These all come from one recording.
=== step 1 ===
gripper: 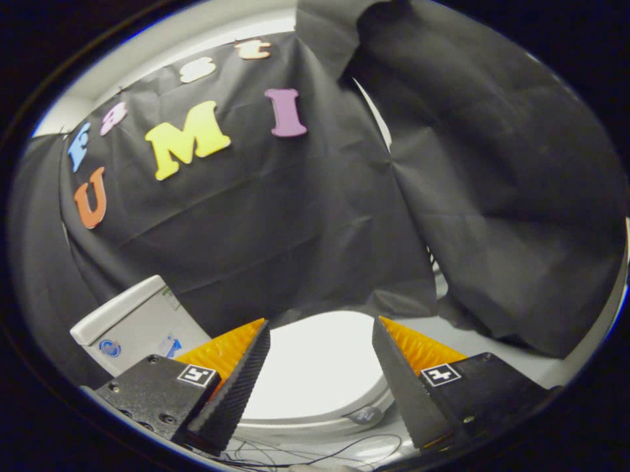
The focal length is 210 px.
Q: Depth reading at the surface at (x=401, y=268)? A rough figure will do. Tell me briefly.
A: 106 centimetres from the camera.
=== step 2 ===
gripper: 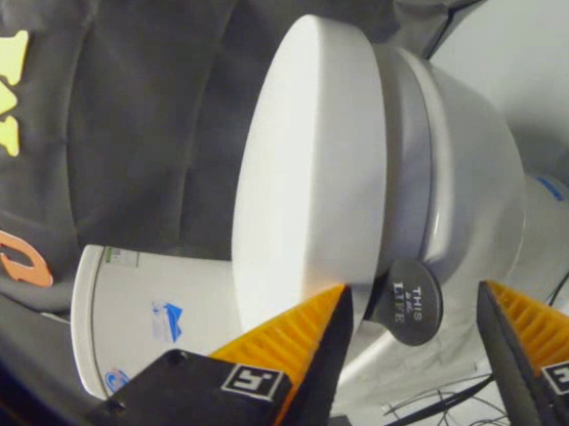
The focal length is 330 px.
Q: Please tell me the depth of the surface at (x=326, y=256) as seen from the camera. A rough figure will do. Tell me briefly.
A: 16 centimetres, roughly.
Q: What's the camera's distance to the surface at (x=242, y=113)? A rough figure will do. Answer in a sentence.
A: It's roughly 96 centimetres from the lens.
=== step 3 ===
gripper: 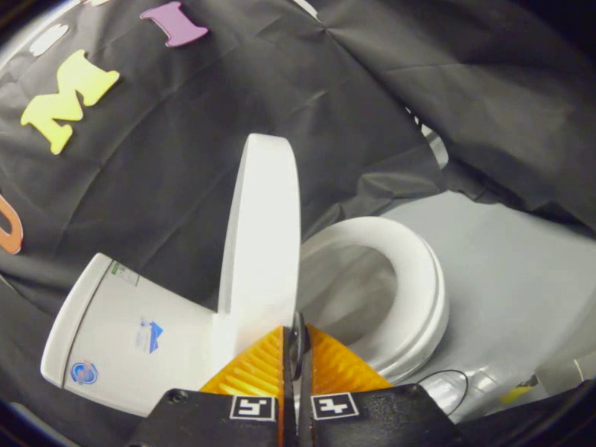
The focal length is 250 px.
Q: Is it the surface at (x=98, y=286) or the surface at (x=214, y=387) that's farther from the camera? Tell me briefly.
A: the surface at (x=98, y=286)
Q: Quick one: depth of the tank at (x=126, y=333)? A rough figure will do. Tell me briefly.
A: About 31 centimetres.
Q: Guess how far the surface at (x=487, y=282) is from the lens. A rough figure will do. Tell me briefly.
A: Somewhere near 54 centimetres.
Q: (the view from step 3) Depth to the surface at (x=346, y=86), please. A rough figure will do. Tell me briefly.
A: 81 centimetres or so.
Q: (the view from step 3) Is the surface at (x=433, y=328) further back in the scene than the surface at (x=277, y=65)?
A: No.
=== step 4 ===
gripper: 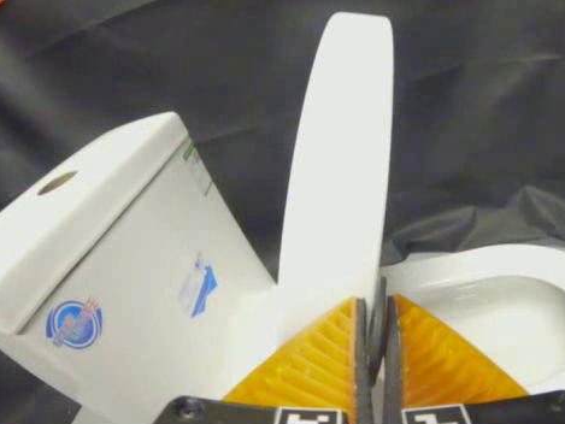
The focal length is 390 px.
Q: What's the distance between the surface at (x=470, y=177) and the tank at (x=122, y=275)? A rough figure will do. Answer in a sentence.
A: I'd say 100 centimetres.
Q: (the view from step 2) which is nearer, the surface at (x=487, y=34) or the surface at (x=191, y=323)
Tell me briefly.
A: The surface at (x=191, y=323), I think.
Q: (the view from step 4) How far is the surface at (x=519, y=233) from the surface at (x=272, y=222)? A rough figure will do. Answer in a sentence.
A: They're about 78 centimetres apart.
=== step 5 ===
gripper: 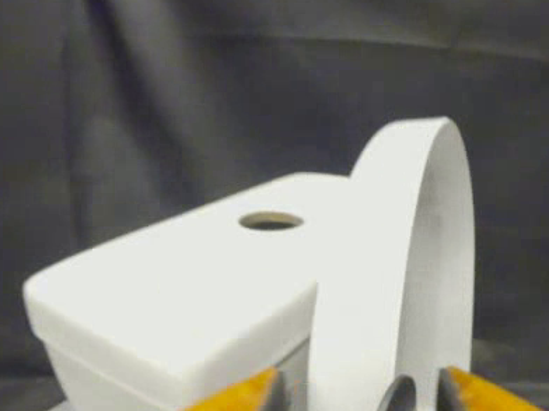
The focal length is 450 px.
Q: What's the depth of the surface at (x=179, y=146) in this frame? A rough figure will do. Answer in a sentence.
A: It's about 102 centimetres away.
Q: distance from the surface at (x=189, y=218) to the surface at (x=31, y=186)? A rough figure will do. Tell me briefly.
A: Looks like 83 centimetres.
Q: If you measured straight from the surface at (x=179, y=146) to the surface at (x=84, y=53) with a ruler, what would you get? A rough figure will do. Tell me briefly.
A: Around 39 centimetres, point to point.
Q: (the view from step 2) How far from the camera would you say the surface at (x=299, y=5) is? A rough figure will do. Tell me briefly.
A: 75 centimetres or so.
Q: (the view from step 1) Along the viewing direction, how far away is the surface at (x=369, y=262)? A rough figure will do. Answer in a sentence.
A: Its depth is about 107 centimetres.
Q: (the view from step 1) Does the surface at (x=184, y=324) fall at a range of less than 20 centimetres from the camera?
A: No.
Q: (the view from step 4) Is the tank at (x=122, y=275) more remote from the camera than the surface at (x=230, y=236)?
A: No.
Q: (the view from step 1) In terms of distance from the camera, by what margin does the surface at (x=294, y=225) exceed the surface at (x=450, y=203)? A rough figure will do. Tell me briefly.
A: 41 centimetres more distance.
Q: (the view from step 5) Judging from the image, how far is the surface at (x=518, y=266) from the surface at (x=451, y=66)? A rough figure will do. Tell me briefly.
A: Close to 53 centimetres.
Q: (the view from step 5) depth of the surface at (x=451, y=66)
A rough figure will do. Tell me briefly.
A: 79 centimetres, roughly.
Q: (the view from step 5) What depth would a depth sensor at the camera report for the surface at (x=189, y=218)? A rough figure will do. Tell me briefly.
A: 36 centimetres, roughly.
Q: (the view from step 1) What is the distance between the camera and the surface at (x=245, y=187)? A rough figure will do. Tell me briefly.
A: Roughly 89 centimetres from the viewpoint.
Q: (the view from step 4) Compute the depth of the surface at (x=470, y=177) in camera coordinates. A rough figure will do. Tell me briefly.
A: Around 103 centimetres.
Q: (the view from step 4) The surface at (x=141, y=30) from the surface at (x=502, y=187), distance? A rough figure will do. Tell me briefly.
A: approx 111 centimetres
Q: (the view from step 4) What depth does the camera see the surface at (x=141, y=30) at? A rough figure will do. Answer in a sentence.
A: Its depth is about 78 centimetres.
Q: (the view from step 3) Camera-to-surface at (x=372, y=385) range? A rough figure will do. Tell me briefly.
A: Depth: 7 centimetres.
